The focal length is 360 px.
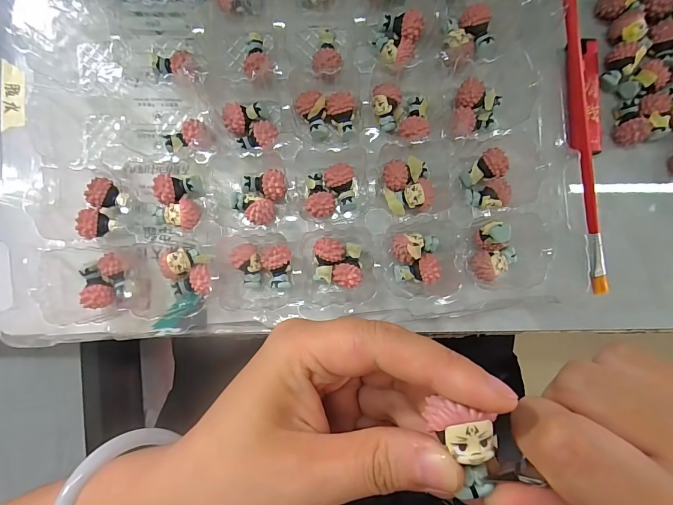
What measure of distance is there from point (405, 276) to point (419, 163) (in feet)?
0.243

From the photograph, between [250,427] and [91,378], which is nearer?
[250,427]

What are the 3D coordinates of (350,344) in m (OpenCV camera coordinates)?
(0.004, 0.028, 0.111)

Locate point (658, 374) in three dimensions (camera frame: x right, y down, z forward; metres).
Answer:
(0.102, 0.039, 0.114)

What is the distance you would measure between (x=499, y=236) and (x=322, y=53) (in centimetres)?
16.3

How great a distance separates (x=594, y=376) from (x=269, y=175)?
0.633ft

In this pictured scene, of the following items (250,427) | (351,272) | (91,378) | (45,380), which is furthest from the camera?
(45,380)

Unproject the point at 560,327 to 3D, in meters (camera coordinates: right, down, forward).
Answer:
(0.160, 0.054, 0.256)

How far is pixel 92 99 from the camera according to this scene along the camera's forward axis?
0.249m

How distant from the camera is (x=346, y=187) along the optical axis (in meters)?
0.238

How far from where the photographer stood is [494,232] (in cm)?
22.2

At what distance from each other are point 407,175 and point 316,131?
2.61 inches

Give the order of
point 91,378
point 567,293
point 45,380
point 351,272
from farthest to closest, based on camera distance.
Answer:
point 45,380
point 91,378
point 567,293
point 351,272

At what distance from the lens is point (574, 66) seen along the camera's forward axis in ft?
0.737

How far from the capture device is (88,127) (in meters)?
0.247

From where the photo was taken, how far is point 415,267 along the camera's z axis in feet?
0.781

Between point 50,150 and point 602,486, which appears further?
point 50,150

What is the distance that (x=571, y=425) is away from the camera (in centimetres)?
9.5

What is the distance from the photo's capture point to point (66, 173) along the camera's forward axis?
25.0 centimetres

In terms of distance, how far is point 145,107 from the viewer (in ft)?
0.819

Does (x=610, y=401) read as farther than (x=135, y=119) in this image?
No

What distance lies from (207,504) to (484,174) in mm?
229

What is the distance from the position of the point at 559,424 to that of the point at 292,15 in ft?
0.902
